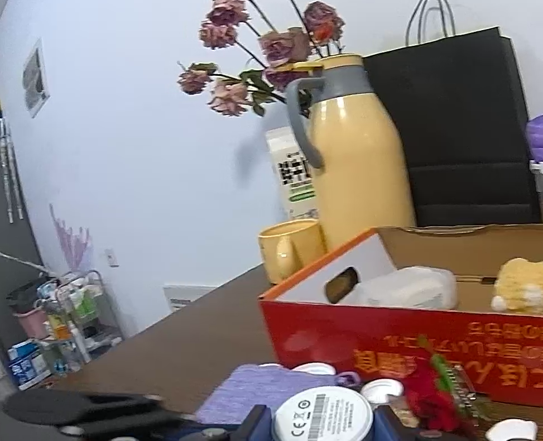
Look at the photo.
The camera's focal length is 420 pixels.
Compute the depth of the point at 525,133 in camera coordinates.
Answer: About 0.51 meters.
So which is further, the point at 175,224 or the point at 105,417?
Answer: It would be the point at 175,224.
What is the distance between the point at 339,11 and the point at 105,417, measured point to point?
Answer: 0.82 meters or so.
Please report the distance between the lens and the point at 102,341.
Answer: 1.85 meters or so.
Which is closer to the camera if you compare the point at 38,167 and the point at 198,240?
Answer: The point at 198,240 is closest.
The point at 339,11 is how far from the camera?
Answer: That's 0.76 meters.
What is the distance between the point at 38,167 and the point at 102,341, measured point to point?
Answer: About 1.08 meters, straight-line.
